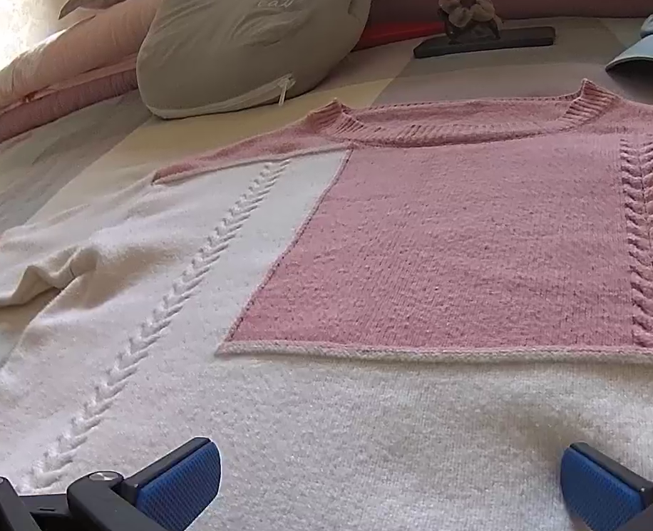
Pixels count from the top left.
Q1. Can you tell if point (345, 22) is more than 32 centimeters away from the camera?
[A] Yes
[B] No
A1. [A] Yes

Q2. Compute the norm of the vector from point (345, 22) to point (121, 408).
[A] 11.7 centimeters
[B] 5.8 centimeters
[C] 48.3 centimeters
[D] 23.8 centimeters
A2. [C] 48.3 centimeters

Q3. Which is further into the scene, point (142, 446) or point (466, 199)?
[A] point (142, 446)
[B] point (466, 199)
A3. [B] point (466, 199)

Q4. Give the depth of point (388, 461) relative to the camera.
[A] 15.4 centimeters
[B] 26.1 centimeters
A4. [A] 15.4 centimeters

Q5. Is point (424, 130) located more distant from the camera compared to point (121, 408)?
[A] No
[B] Yes
A5. [B] Yes

